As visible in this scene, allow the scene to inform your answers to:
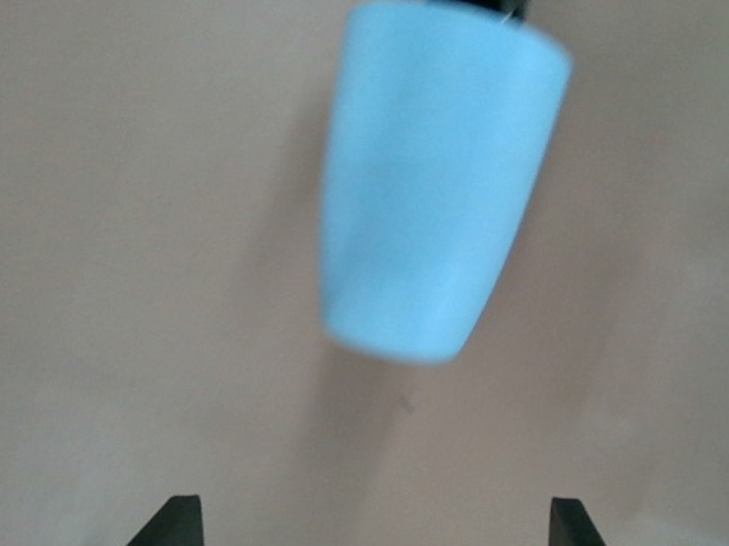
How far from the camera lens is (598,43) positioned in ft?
1.858

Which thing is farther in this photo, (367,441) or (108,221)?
(367,441)

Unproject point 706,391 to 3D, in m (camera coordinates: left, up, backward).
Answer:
(-0.366, -0.126, -0.594)

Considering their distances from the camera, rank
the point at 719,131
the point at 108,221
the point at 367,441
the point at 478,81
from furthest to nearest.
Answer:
1. the point at 719,131
2. the point at 367,441
3. the point at 108,221
4. the point at 478,81

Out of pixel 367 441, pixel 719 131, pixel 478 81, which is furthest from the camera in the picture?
pixel 719 131

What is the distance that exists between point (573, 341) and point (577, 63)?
27.0 centimetres

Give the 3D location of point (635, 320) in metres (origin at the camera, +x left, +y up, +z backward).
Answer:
(-0.277, -0.048, -0.580)

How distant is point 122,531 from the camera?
51.6 cm

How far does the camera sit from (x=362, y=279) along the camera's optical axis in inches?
8.95

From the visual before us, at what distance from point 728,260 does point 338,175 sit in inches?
21.00

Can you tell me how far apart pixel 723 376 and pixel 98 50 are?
2.205 ft

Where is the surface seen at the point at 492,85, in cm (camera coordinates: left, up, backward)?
(-4.5, 6.6, -21.0)

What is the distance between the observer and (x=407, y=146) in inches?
8.49

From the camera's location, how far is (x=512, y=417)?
56.3 cm

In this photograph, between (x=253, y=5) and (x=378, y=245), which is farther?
(x=253, y=5)

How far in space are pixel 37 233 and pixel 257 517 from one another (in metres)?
0.306

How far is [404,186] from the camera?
21.7 cm

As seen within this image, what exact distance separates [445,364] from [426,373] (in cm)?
2.0

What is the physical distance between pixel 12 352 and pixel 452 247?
1.417 ft

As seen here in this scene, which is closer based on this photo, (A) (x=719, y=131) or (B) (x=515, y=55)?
(B) (x=515, y=55)

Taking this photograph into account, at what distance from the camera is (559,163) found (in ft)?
1.851

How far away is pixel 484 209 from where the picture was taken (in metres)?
0.219

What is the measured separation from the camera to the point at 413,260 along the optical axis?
0.221 m
